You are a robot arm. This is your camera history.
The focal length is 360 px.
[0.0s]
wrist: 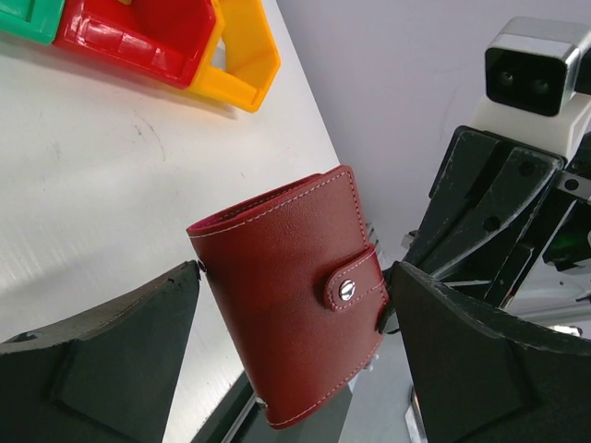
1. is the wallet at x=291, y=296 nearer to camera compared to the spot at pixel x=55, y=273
yes
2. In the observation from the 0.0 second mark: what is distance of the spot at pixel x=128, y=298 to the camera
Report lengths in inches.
approximately 4.1 inches
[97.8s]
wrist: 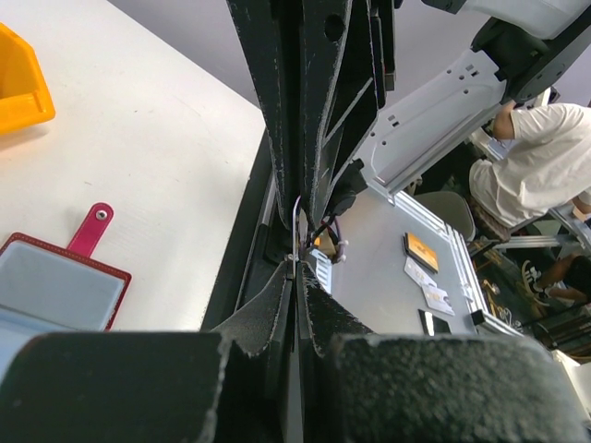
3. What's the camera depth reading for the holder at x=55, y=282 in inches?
approximately 12.0 inches
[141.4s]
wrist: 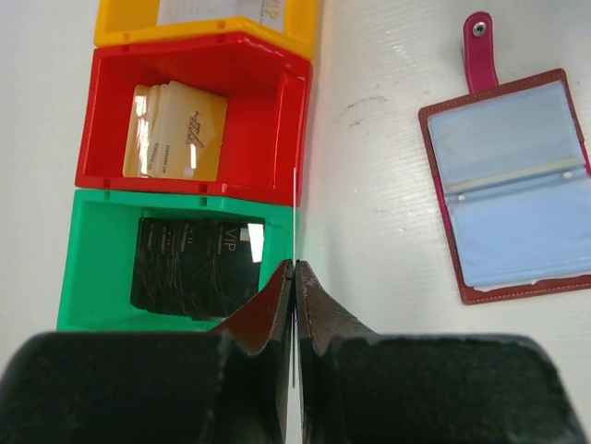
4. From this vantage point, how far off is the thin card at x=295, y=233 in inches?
approximately 11.8 inches
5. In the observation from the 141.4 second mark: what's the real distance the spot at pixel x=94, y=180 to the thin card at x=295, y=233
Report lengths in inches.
approximately 6.6 inches
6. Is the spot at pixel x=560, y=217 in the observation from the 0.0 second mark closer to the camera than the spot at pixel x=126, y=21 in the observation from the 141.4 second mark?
yes
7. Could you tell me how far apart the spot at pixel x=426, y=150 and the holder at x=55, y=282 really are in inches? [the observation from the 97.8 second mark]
approximately 28.7 inches
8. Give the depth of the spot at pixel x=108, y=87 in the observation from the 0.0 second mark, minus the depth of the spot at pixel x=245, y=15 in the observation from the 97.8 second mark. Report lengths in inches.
6.0 inches
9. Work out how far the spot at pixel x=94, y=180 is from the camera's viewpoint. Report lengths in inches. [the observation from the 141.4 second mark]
approximately 11.4 inches
